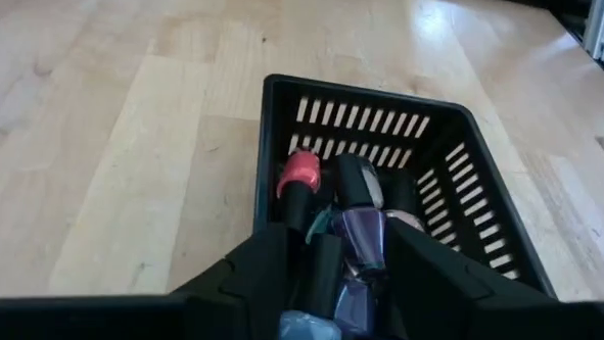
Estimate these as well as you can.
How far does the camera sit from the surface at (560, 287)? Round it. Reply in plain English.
Seen from the camera, the surface at (560, 287) lies at a depth of 19 cm.
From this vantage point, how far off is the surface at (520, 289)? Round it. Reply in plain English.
The surface at (520, 289) sits 6 cm from the camera.
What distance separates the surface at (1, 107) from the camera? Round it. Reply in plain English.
The estimated depth of the surface at (1, 107) from the camera is 18 cm.
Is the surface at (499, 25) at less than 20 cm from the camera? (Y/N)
N.
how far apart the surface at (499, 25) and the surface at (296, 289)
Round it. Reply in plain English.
The estimated distance from the surface at (296, 289) to the surface at (499, 25) is 41 cm.
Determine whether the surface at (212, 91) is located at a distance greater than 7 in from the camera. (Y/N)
Y.
